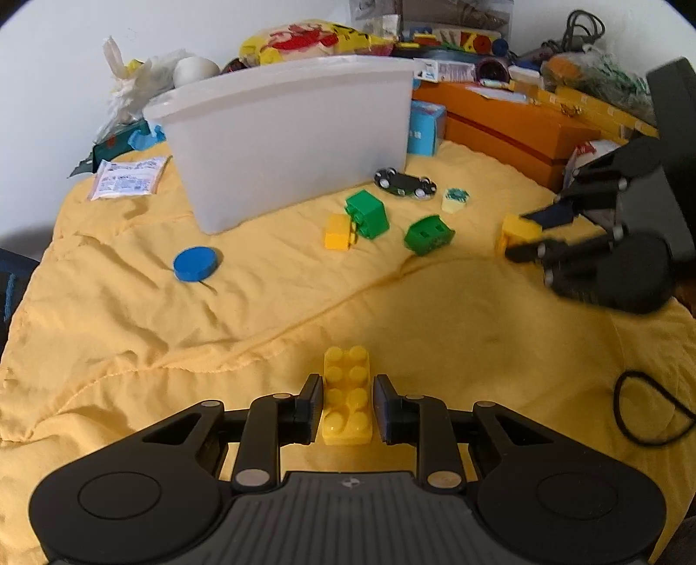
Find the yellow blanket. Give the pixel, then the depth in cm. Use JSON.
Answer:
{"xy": [130, 330], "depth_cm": 19.9}

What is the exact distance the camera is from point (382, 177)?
312mm

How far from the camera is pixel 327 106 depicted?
0.247m

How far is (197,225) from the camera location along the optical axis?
297 millimetres

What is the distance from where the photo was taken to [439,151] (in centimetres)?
40.8

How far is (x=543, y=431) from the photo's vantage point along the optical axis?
0.238 ft

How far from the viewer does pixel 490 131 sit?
0.368m

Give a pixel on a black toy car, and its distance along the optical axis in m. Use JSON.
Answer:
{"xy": [404, 183], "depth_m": 0.309}

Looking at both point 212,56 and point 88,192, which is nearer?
point 88,192

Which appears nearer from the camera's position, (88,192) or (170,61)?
(88,192)

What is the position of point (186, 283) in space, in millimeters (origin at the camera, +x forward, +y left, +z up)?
(238, 130, 21)

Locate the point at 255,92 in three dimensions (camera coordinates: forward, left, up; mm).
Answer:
(207, 73, 171)

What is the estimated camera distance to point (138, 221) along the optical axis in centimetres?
30.2

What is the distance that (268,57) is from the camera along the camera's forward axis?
0.396 metres

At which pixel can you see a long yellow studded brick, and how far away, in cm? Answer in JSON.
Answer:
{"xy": [348, 370], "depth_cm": 14.6}

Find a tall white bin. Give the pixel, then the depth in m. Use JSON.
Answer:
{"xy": [283, 144], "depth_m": 0.256}

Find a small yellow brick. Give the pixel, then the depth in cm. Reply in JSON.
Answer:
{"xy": [338, 232], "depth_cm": 25.2}

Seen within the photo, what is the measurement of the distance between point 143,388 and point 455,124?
0.511 meters

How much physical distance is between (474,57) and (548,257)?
56.3 cm

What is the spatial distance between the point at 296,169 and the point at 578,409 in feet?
0.967

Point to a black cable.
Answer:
(648,412)

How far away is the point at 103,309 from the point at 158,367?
9.2 cm

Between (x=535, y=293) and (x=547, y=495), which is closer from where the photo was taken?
(x=547, y=495)
